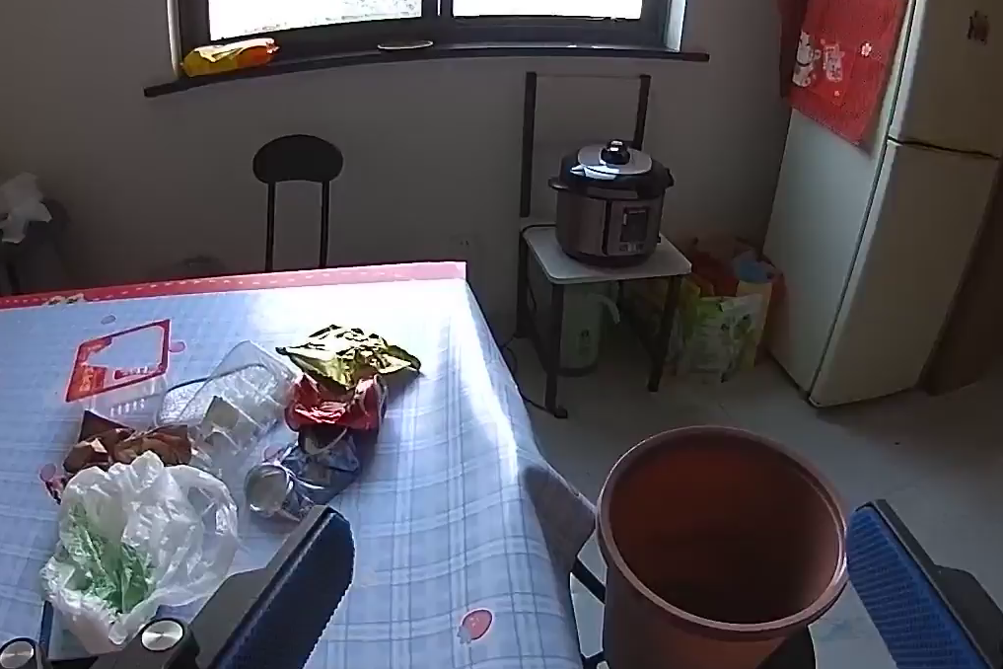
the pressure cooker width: 27.5 centimeters
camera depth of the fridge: 145.9 centimeters
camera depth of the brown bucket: 70.5 centimeters
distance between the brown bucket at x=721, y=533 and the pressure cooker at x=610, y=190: 93.2 centimeters
